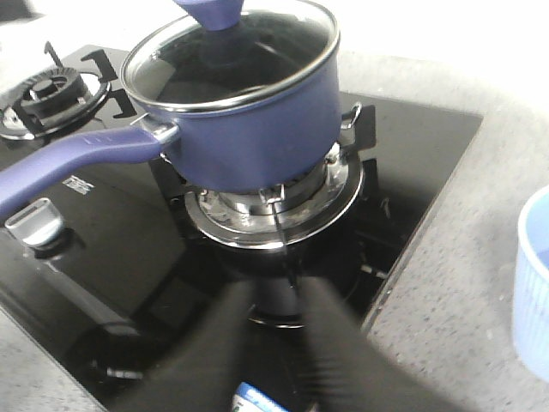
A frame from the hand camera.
Which object has the greater depth, the point at (349, 333) or the point at (431, 105)?
The point at (431, 105).

If you measured straight from the point at (207, 282) to the point at (349, 333) with a ruler, what would you get in millimeters? A rough figure will do. Write numbers in words.
Two hundred seventy-three millimetres.

Which has the lower depth value, the point at (202, 252) or the point at (442, 310)?
The point at (442, 310).

The point at (462, 299) — depth in millimeters? A rough figure will do. Write numbers in words.
Three hundred four millimetres.

